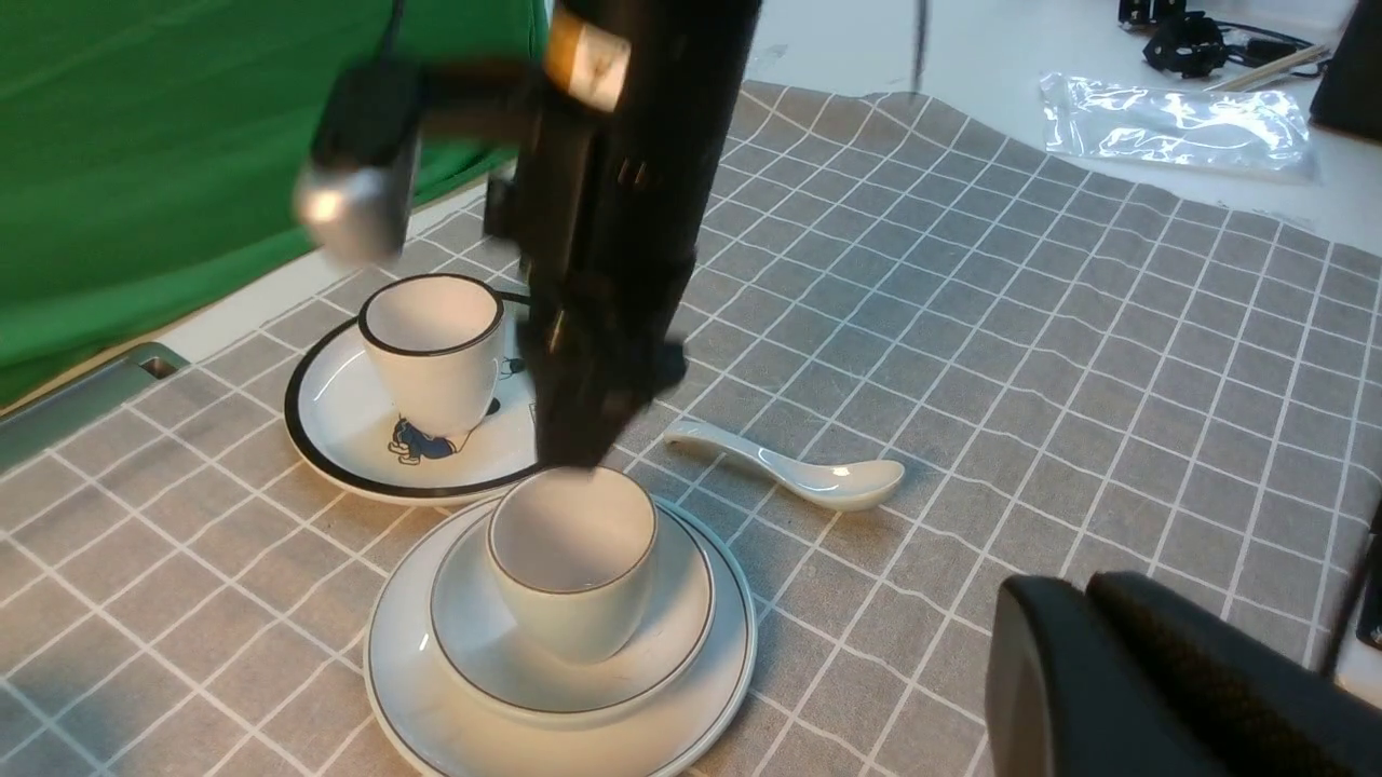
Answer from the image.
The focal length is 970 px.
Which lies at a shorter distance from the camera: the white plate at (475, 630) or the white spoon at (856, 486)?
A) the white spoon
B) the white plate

B

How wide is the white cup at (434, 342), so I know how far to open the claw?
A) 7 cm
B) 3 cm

A

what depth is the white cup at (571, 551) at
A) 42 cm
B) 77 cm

A

